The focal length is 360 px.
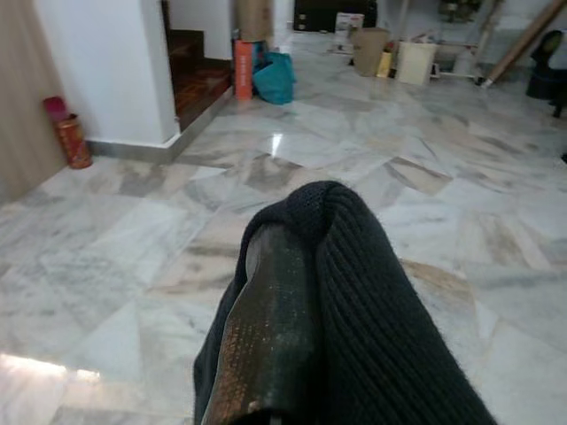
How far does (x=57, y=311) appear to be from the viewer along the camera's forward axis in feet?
3.179

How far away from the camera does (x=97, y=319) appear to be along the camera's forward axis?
95.3 cm

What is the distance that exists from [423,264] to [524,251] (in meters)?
0.390

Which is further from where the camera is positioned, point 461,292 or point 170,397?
point 461,292

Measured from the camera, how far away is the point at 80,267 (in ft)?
3.607

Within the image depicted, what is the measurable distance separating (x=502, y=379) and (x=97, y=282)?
110.4 centimetres

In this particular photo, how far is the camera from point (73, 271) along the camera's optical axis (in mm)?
1088

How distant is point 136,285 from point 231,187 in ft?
1.949

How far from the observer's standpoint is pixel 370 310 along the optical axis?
0.205 ft

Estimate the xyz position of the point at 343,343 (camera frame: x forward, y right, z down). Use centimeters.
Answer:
(6.1, 1.0, 2.2)

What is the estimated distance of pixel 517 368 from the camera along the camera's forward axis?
2.910ft

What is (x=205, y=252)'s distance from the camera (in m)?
1.175

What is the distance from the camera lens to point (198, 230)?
1.268 meters

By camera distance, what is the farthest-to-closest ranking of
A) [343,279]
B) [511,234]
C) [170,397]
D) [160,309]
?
[511,234] > [160,309] > [170,397] > [343,279]

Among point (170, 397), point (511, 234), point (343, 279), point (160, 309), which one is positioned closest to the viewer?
point (343, 279)

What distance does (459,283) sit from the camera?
111.1 cm

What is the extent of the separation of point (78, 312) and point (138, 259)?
8.90 inches

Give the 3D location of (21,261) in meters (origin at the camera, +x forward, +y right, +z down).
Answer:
(1.113, -0.817, 0.156)

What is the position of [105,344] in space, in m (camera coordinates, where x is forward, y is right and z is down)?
(0.894, -0.447, 0.332)

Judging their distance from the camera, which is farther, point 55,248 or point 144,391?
point 55,248

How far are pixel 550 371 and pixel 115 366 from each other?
41.40 inches

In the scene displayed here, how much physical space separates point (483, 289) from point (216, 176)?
3.578ft

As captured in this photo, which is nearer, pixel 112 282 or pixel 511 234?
pixel 112 282
